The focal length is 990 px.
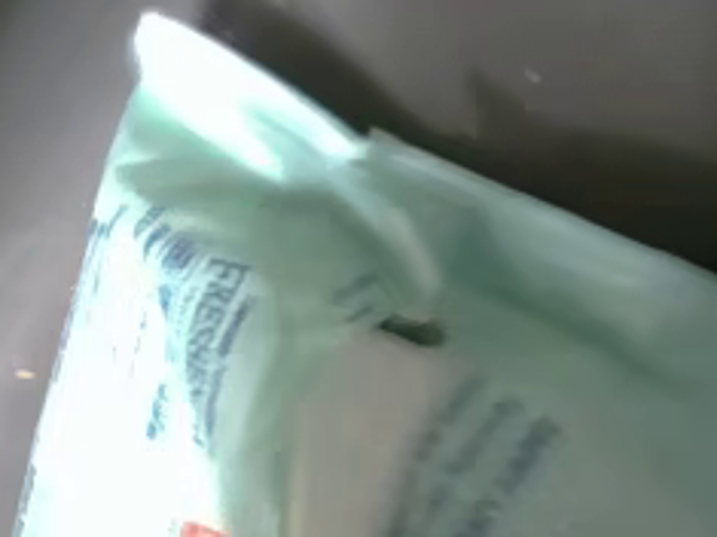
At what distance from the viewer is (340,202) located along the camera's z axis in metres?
0.095

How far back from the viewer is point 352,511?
83 mm

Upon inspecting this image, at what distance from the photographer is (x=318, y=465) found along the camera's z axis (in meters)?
0.085

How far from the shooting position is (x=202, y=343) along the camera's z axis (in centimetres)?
9.2

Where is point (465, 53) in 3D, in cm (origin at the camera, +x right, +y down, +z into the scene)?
(1.1, -2.3, 10.8)

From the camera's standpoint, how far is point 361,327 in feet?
0.288

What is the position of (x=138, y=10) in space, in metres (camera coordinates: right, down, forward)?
(-0.024, -0.028, 0.112)

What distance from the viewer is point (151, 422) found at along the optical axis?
9.5 centimetres

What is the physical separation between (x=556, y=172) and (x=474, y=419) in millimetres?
34

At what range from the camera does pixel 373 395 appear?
0.278ft

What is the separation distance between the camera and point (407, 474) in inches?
3.23

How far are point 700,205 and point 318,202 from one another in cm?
3.9

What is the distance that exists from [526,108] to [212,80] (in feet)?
0.107

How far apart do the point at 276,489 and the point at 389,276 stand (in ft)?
0.071

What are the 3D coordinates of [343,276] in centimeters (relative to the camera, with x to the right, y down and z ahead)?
(-0.1, 0.1, 9.1)

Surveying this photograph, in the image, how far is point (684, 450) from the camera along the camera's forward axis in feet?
0.274

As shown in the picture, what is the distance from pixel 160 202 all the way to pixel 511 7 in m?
0.042

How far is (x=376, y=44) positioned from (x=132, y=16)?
27 millimetres
